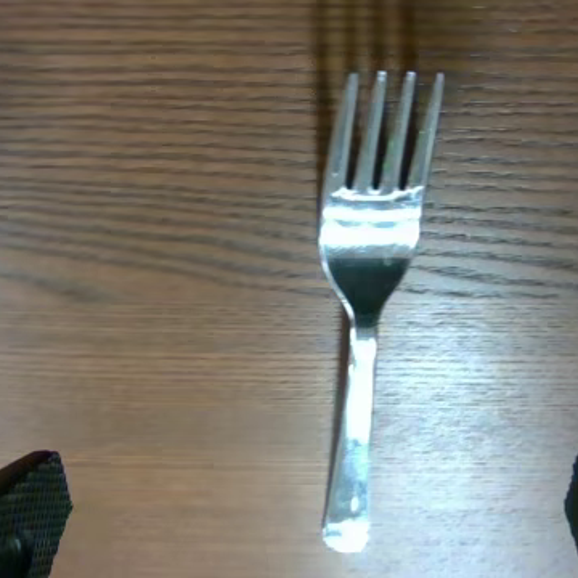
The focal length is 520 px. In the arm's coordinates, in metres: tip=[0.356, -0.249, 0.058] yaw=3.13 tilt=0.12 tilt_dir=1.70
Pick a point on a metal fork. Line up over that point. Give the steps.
Metal fork: at (371, 209)
Going straight down, the gripper lands at: (308, 288)
Offset right in the picture ≈ 0.017 m
Offset up in the picture ≈ 0.025 m
Picture right, in the arm's axes = (cos(yaw), sin(yaw)) = (cos(3.13), sin(3.13)) = (-1.000, 0.012)
Picture up, in the arm's axes = (-sin(yaw), cos(yaw)) = (-0.012, -1.000)
Move = offset right · picture right + offset up · picture up = 0.017 · (-1.000, 0.012) + 0.025 · (-0.012, -1.000) = (-0.017, -0.025) m
Goal = tip + move = (0.356, -0.249) + (-0.017, -0.025) = (0.339, -0.274) m
Length of the move = √((-0.017)² + (-0.025)²) = 0.030 m
Already lined up (within 0.02 m)? 0.030 ≥ 0.02, so no
